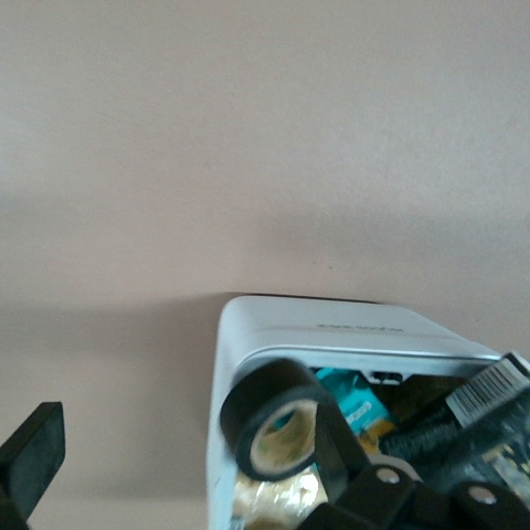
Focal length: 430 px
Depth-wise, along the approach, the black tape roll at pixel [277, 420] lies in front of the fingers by 1.5 centimeters.
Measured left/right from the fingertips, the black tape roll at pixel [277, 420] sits 3.6 centimeters right.
